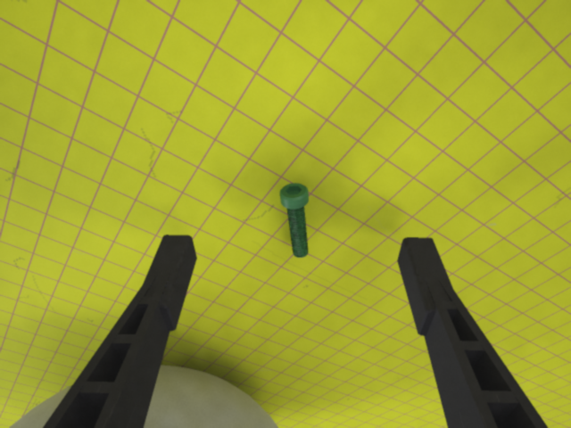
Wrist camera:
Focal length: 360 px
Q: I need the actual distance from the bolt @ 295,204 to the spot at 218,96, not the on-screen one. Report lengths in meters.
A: That's roughly 0.039 meters.
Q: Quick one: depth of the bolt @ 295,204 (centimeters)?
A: It's 11.5 centimeters away.
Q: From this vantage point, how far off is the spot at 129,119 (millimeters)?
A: It's about 107 millimeters away.
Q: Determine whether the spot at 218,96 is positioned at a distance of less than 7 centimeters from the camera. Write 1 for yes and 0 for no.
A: 0
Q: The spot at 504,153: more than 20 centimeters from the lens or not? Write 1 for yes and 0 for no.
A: 0
